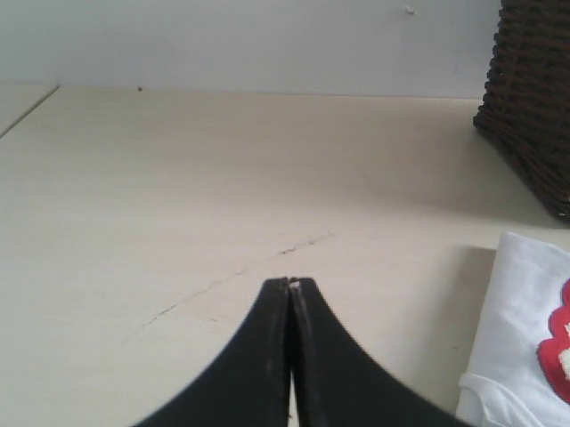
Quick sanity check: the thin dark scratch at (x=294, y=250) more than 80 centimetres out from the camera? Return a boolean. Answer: False
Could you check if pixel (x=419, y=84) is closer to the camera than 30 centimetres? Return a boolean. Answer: False
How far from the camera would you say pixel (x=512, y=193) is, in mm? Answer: That's 447 millimetres.
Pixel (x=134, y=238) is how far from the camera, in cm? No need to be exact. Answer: I'd estimate 38 centimetres.
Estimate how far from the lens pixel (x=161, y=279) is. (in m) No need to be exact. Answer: That's 0.34 metres.
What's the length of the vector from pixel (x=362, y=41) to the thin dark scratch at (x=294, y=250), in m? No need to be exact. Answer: 0.36 metres
